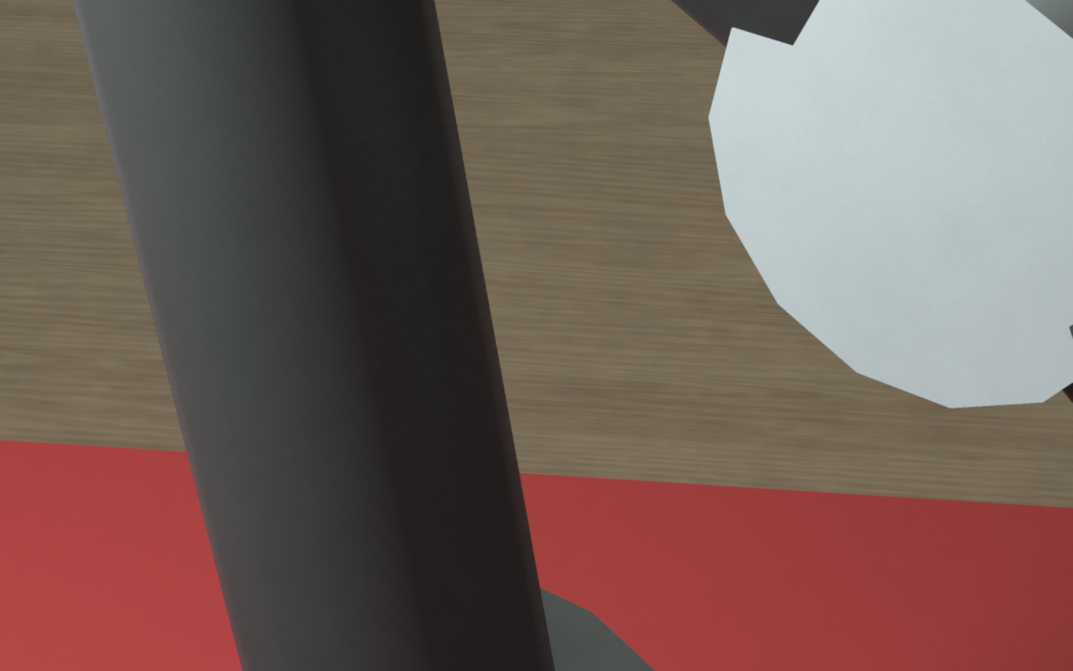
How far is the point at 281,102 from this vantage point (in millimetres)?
537

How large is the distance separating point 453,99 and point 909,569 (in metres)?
1.90

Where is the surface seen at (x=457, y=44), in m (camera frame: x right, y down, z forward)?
(-0.099, -0.363, 2.981)

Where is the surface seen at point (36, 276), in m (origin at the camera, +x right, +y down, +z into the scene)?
(-0.532, -0.063, 2.539)

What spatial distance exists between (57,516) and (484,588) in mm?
486

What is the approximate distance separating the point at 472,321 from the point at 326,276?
4.8 centimetres

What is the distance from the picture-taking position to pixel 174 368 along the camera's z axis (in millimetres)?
587

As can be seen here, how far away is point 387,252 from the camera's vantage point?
0.56 metres

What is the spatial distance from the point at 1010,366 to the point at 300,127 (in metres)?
0.17

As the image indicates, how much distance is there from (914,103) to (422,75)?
0.394ft

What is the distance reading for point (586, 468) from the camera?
2.25 m

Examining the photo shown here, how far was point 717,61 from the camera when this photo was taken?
2.94 m

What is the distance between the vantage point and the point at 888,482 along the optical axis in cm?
222.4

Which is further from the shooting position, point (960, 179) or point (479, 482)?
point (479, 482)

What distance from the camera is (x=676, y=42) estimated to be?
298.2 cm

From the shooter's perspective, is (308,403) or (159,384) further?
(159,384)

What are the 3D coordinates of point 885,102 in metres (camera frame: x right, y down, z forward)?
(0.075, -0.050, 0.510)

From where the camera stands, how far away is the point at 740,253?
2.56 metres

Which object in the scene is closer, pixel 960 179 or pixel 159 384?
pixel 960 179

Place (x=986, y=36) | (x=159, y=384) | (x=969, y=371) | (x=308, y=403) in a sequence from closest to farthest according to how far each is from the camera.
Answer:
(x=986, y=36), (x=969, y=371), (x=308, y=403), (x=159, y=384)

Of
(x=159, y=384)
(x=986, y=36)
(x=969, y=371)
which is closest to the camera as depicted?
(x=986, y=36)

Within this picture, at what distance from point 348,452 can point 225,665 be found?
0.41 meters

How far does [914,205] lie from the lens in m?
0.52
